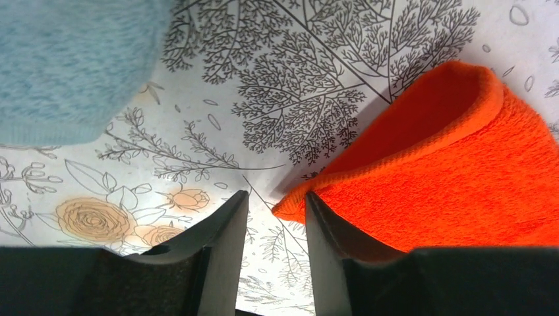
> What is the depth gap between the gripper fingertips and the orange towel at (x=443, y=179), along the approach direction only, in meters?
About 0.007 meters
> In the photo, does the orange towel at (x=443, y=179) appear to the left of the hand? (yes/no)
No
